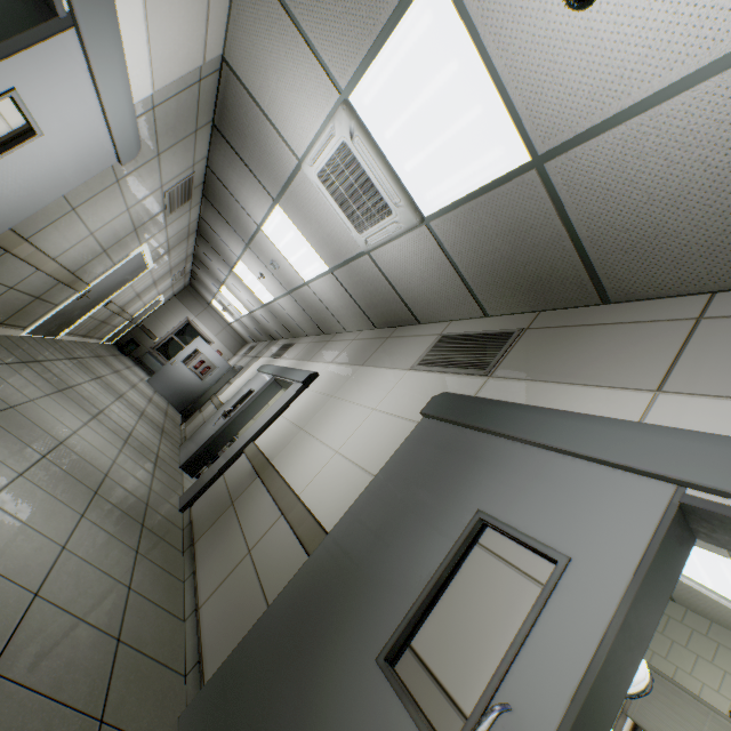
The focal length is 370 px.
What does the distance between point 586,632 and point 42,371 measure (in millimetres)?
6074

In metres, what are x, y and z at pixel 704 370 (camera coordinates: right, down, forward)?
(1.46, 0.02, 1.58)

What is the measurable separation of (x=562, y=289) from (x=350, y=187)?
1869 millimetres

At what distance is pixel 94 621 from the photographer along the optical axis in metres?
2.00

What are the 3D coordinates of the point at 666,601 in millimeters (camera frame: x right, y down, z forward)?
(1039, 814, 1262)

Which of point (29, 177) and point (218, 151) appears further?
point (218, 151)

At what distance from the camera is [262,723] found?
1.57m

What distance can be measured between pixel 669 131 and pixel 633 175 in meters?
0.21

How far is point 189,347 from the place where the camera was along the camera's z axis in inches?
454

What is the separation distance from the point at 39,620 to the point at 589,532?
8.17 feet

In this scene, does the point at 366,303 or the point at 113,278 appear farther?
the point at 113,278

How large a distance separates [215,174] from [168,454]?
4.45 meters

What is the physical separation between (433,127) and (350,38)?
27.9 inches

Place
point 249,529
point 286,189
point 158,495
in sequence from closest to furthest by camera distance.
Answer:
point 249,529 → point 286,189 → point 158,495

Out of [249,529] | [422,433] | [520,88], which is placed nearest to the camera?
[520,88]

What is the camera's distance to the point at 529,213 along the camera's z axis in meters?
2.20

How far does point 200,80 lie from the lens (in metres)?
3.16

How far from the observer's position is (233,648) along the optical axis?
2143 millimetres

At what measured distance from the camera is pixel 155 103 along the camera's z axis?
2.98m

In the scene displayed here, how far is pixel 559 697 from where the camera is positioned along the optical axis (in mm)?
1040

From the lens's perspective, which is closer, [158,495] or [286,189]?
[286,189]

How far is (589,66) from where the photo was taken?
1.53 metres

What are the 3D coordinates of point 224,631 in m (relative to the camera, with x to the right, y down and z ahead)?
(-0.89, 1.68, 2.31)
